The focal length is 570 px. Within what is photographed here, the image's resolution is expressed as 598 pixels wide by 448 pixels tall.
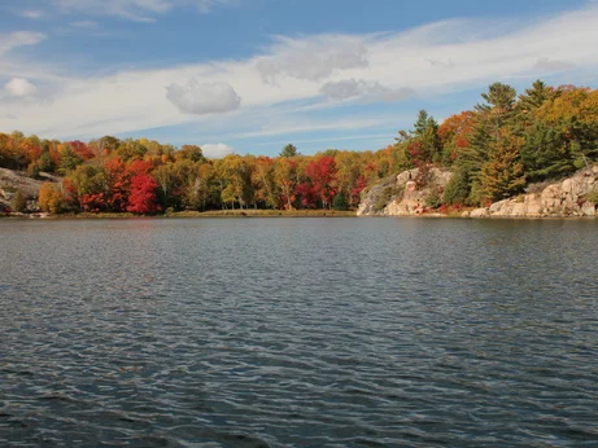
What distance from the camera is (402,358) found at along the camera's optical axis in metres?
19.3

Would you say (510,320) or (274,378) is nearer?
(274,378)

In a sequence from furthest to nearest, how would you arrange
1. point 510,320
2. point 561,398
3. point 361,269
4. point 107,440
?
point 361,269 > point 510,320 > point 561,398 > point 107,440

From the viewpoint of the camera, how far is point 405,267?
42056mm

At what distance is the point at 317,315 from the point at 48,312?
42.1 feet

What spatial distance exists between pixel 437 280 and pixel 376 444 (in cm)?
2394

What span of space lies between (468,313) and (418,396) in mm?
11328

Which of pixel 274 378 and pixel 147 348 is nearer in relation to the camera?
pixel 274 378

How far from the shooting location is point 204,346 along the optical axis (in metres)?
20.9

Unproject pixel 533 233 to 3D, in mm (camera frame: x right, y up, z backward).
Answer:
(29114, -1222, -72624)

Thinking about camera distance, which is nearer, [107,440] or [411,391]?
[107,440]

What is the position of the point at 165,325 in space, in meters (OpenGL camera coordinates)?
(-5.70, -4.34, -24.27)

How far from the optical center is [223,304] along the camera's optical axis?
28.6 m

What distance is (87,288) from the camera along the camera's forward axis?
3422cm

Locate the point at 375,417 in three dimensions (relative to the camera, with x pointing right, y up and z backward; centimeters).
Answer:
(188, -479, -1433)

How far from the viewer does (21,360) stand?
19279mm

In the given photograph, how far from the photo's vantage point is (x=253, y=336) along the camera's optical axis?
2223 centimetres

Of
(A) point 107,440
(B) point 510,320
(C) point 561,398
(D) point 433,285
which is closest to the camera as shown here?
(A) point 107,440

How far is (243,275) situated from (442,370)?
22.5m

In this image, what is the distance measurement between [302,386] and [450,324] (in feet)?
32.0

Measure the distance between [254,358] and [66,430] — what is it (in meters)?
7.05

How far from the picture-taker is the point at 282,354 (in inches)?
778

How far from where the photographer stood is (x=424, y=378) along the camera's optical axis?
1726 cm
